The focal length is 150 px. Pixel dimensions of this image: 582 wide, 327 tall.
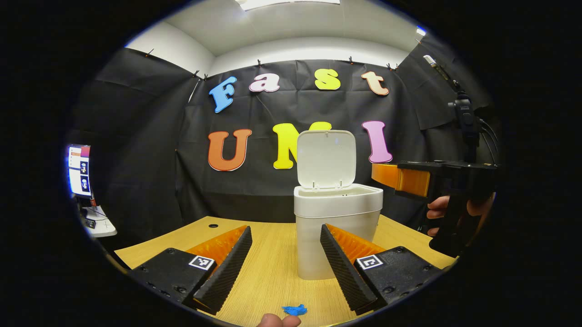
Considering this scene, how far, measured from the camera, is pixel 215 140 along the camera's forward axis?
2.958ft

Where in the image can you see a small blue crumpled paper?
[294, 310]

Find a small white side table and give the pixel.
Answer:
[102, 225]

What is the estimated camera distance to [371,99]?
2.633ft

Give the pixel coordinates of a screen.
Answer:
(79, 170)

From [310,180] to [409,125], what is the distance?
33.59 inches

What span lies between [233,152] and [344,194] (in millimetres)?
730

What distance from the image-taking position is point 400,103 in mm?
709

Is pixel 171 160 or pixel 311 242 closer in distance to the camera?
pixel 311 242

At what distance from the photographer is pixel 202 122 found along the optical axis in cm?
91.5

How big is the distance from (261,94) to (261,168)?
612 millimetres

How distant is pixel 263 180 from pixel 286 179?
129mm

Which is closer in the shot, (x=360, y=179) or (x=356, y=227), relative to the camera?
(x=356, y=227)

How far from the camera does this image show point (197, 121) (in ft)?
2.96

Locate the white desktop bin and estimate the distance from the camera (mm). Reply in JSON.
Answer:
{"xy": [316, 239], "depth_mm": 253}

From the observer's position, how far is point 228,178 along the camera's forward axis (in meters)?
0.84

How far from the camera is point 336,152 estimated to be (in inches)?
17.97

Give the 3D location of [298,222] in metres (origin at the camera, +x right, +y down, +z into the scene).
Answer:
(0.019, 0.127, 0.270)

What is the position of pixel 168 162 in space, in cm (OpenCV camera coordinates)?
(-84.2, -3.2, 75.1)

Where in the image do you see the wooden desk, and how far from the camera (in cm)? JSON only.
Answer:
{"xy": [268, 272], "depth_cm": 31.6}

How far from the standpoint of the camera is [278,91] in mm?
917

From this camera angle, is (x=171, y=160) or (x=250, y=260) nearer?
(x=250, y=260)
